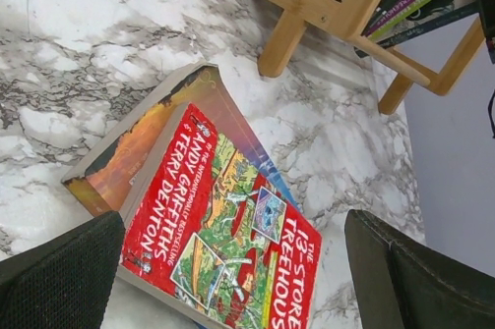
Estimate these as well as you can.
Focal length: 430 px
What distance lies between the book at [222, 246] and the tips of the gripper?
about 16.8 centimetres
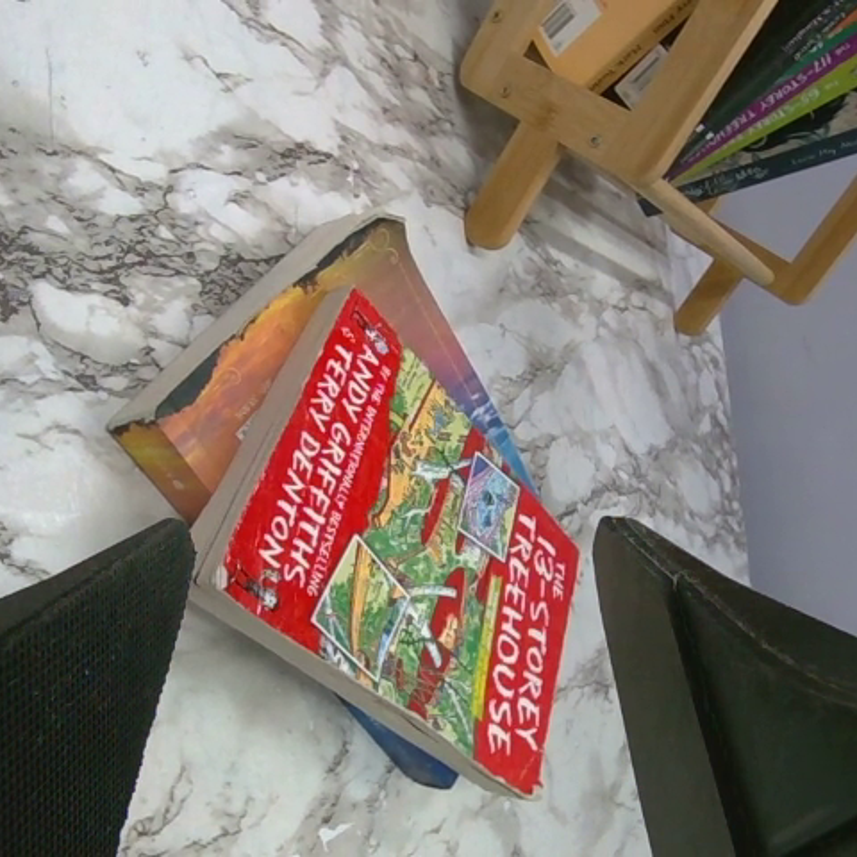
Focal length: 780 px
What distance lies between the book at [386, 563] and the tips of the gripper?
about 14.4 centimetres
